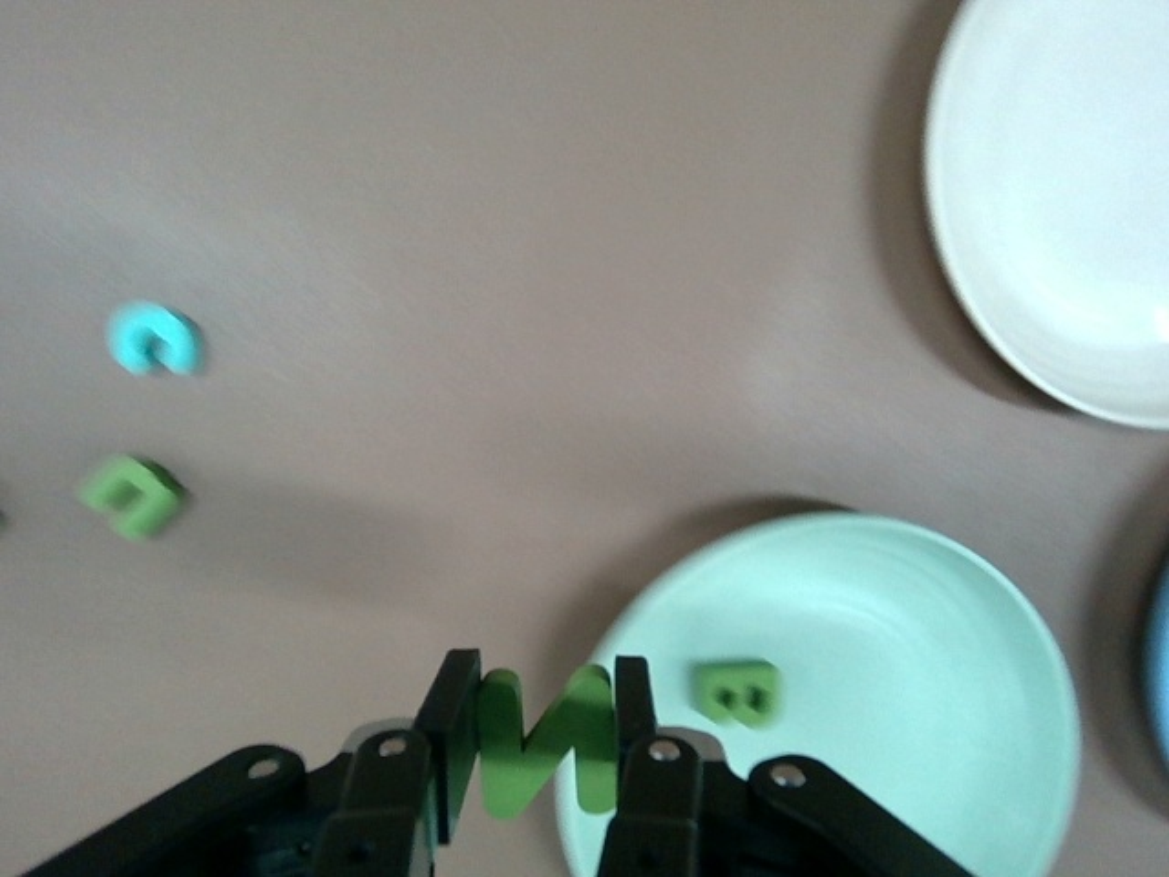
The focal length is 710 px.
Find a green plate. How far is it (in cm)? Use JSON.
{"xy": [926, 684], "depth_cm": 28.4}
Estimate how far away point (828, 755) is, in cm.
28.2
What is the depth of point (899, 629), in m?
0.280
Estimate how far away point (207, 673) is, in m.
0.263
